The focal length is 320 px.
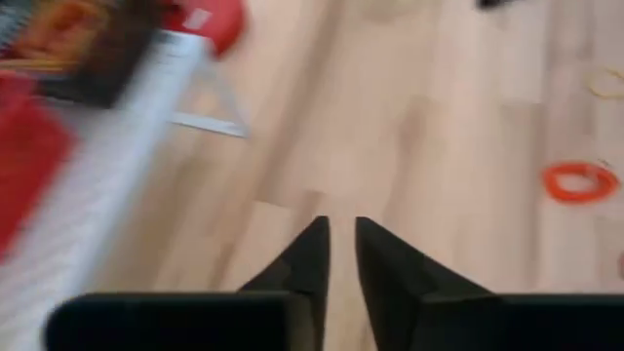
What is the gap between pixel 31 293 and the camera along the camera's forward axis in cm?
17.7

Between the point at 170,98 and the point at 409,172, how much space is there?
23.1cm

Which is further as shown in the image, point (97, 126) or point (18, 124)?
point (97, 126)

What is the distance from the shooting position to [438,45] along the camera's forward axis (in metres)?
0.38

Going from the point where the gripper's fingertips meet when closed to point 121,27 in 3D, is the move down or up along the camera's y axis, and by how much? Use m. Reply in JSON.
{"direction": "up", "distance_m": 0.114}

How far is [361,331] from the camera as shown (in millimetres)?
275

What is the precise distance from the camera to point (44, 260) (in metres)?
0.18

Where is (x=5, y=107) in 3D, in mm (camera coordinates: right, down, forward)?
(-158, -36, 160)

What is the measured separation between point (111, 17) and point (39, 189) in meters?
0.12

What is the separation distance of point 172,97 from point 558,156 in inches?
14.21

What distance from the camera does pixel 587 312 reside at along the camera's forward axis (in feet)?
0.11

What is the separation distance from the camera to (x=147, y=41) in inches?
8.96

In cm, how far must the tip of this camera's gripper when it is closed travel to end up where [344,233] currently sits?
20.4

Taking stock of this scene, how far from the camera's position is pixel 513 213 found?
29.9 cm

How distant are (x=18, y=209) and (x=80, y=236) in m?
0.04

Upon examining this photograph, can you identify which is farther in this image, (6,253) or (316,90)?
(316,90)

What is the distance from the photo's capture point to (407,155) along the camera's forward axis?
1.094 ft

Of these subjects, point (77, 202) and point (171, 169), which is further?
point (171, 169)

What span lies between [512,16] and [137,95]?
1.414 feet

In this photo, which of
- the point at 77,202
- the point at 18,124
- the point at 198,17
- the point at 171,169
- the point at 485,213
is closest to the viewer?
the point at 18,124

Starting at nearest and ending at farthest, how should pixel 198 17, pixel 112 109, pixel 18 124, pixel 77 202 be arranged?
1. pixel 18 124
2. pixel 77 202
3. pixel 112 109
4. pixel 198 17

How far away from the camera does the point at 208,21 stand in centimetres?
40.2

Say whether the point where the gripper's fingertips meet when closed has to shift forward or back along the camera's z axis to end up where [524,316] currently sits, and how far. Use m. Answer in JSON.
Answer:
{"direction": "back", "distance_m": 0.075}

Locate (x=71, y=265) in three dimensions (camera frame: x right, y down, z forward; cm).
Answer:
(-14.1, 5.1, 18.2)

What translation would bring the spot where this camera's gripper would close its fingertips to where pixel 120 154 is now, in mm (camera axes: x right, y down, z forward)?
(-139, -35, 98)

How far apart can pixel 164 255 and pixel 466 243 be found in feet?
0.97

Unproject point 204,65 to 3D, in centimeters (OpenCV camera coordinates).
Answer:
(-9.0, -9.2, 25.6)
